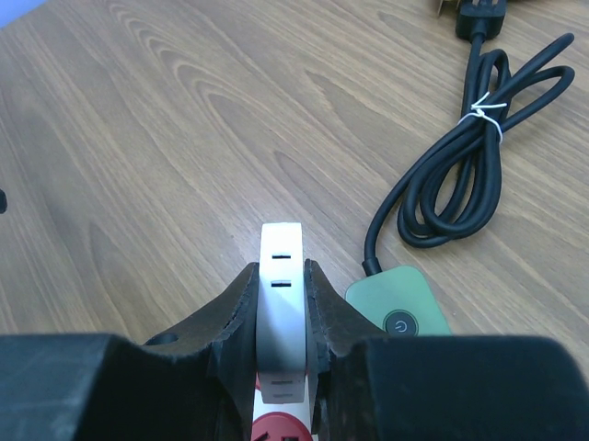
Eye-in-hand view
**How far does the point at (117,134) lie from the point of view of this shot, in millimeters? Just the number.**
324

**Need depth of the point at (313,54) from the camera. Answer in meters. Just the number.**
0.323

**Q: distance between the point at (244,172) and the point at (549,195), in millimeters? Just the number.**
209

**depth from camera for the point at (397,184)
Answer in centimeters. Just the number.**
24.0

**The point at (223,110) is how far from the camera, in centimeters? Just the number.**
31.3

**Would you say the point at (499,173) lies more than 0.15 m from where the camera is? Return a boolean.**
true

